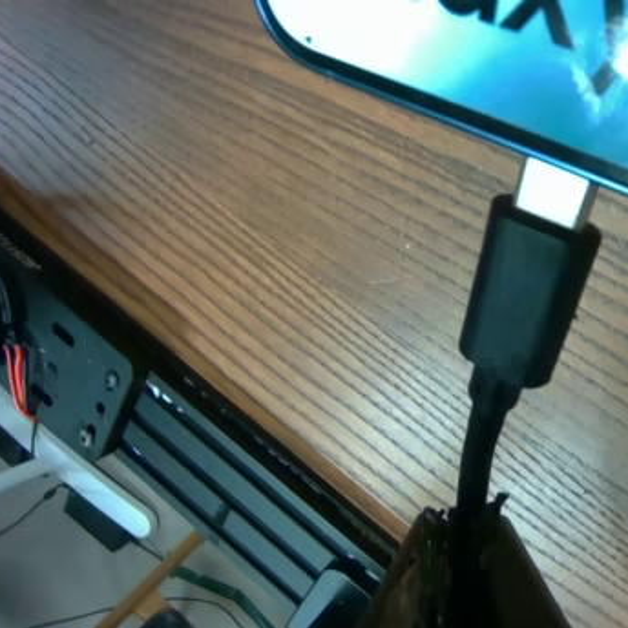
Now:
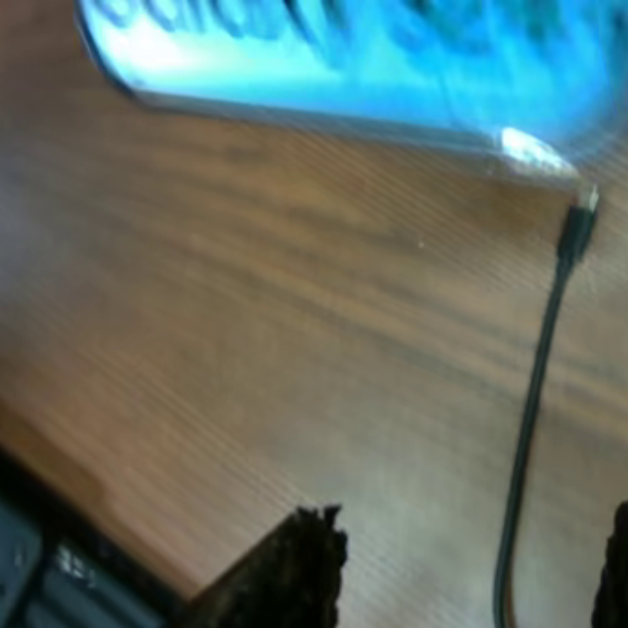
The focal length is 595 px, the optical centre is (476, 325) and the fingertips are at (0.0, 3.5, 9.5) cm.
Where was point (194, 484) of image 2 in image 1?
[271, 319]
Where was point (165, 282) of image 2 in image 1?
[236, 108]
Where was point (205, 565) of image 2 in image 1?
[283, 397]
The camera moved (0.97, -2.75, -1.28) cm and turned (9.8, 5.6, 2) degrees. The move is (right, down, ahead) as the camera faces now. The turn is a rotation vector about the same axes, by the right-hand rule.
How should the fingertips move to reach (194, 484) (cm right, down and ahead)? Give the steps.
In image 1: (271, 319)
Lens distortion: small
With the camera's turn undone = (271, 319) rotated by (-9.8, -5.6, -2) degrees = (202, 432)
Shift in y = 432 - 484 = -52 px
Pixels from centre = 432 - 325 = 107 px
Depth = (focal length × move down - pixels from centre × move ahead) / shift = (595 × (-2.75) - 107 × (-1.28)) / (-52) = (-1636.25 - (-136.96)) / (-52) = -1499.29 / (-52) = 28.8 cm
Right of the camera ≈ -13.8 cm
Down from the camera ≈ 7.8 cm
Offset = (right, down, depth) - fingertips = (-13.8, 7.8, 28.8) - (0.0, 3.5, 9.5) = (-13.8, 4.3, 19.3) cm
Is that point where the fingertips would close? no
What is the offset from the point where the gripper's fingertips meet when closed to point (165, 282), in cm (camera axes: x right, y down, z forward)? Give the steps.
In image 1: (236, 108)
Lens distortion: small
With the camera's turn undone = (236, 108) rotated by (-9.8, -5.6, -2) degrees = (172, 220)
Shift in y = 220 - 282 = -62 px
Pixels from centre = 220 - 325 = -105 px
Depth = (focal length × move down - pixels from centre × move ahead) / shift = (595 × (-2.75) - (-105) × (-1.28)) / (-62) = (-1636.25 - 134.4) / (-62) = -1770.65 / (-62) = 28.6 cm
Right of the camera ≈ -15.2 cm
Down from the camera ≈ -2.1 cm
Offset = (right, down, depth) - fingertips = (-15.2, -2.1, 28.6) - (0.0, 3.5, 9.5) = (-15.2, -5.6, 19.1) cm
Is that point where the fingertips would close? no
